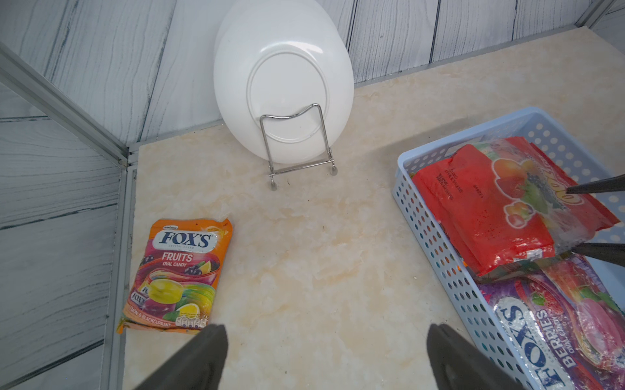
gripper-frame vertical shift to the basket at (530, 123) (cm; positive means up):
4.2
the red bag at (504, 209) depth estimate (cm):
23.4
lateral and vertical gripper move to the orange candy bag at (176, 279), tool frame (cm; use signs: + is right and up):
(-20.3, -13.9)
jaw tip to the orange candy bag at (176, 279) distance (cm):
30.0
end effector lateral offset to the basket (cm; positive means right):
33.1
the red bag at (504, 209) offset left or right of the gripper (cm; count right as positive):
19.7
